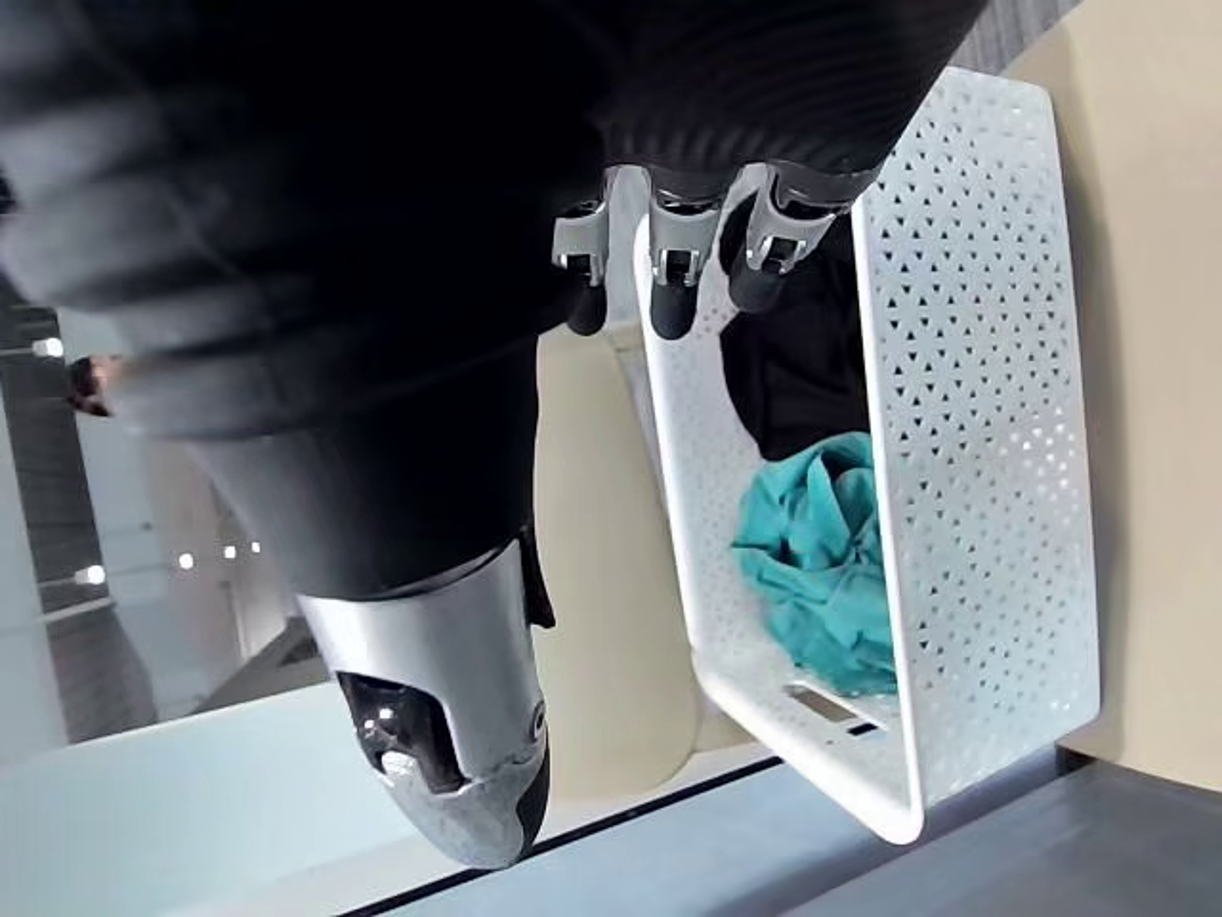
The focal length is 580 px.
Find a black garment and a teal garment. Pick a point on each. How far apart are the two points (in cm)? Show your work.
Black garment: pixel (791, 358), depth ~ 39.8 cm
Teal garment: pixel (808, 545), depth ~ 37.5 cm
Difference in the image plane ~ 12.6 cm
Depth difference = 39.8 - 37.5 = 2.3 cm
Total distance = sqrt(difference in the image plane**2 + depth difference**2) = sqrt(12.6**2 + 2.3**2) = 12.8 cm
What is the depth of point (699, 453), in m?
0.46
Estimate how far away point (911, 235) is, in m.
0.25
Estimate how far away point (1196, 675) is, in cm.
24.7
